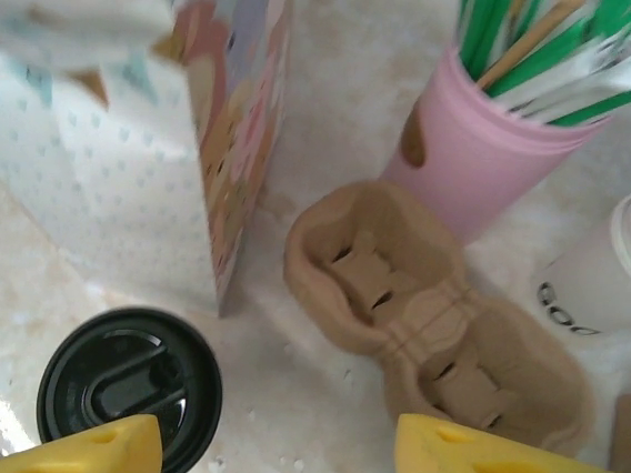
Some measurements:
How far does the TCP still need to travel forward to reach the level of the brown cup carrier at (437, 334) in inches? 5.9 inches
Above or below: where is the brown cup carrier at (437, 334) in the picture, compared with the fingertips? above
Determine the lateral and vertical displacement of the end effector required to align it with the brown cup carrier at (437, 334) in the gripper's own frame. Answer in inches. right by 3.8 inches; down by 3.0 inches
